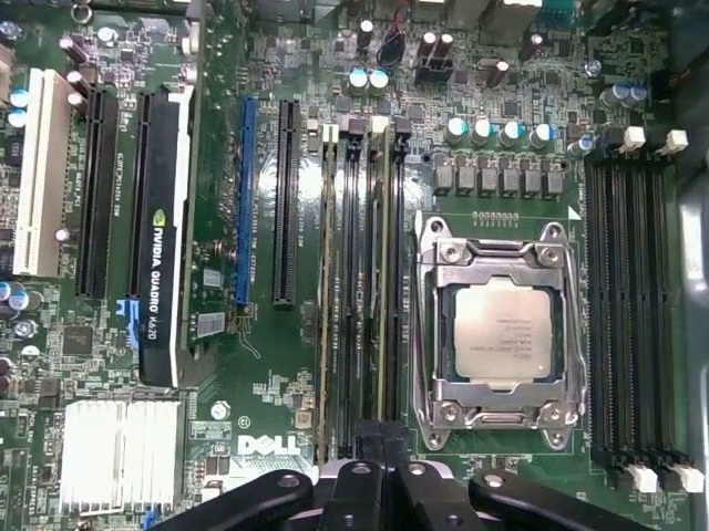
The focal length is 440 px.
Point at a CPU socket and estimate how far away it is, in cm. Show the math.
Position in the image: (499, 333)
Edge pixels: (413, 331), (579, 331)
Span in the image = 579 − 413 = 166 px
Real span ≈ 7.6 cm
Distance from the camera = focal length × real span / span in the image = 440 × 7.6 / 166 = 20.1 cm
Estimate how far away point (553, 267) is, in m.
0.196
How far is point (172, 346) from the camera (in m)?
0.121
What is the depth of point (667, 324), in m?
0.200
